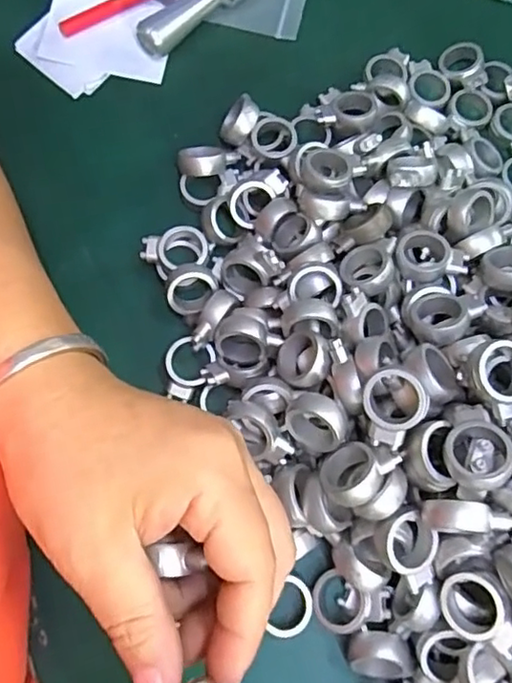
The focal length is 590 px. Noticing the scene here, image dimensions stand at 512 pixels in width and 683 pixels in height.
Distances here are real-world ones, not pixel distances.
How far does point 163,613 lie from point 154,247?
175mm

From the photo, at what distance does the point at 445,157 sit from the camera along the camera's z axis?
0.312 m

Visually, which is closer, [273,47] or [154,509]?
[154,509]

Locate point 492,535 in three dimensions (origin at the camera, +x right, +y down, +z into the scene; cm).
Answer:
(9.7, 7.8, 24.7)

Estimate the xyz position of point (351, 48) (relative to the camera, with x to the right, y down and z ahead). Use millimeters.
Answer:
(58, -180, 348)

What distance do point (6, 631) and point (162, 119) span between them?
264 mm

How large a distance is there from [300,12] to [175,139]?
0.120 m

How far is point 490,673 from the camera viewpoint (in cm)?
24.8

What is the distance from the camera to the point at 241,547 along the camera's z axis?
7.37 inches

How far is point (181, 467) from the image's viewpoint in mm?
186

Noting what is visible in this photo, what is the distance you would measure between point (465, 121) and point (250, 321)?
18.1 cm

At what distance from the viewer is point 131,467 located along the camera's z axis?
186 millimetres

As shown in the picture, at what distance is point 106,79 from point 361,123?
0.154 meters

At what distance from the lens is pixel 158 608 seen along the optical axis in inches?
7.53

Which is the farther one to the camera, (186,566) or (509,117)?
(509,117)

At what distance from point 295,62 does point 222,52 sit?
4.8 centimetres

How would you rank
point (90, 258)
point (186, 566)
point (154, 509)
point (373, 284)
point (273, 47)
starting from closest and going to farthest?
point (154, 509) → point (186, 566) → point (373, 284) → point (90, 258) → point (273, 47)

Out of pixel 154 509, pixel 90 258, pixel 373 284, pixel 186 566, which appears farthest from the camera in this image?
pixel 90 258

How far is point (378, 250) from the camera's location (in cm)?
29.1

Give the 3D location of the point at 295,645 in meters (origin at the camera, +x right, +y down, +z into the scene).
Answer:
(0.018, 0.138, 0.284)

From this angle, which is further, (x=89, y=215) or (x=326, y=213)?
(x=89, y=215)

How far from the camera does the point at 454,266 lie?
11.02 inches

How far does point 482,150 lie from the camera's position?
32.9 centimetres
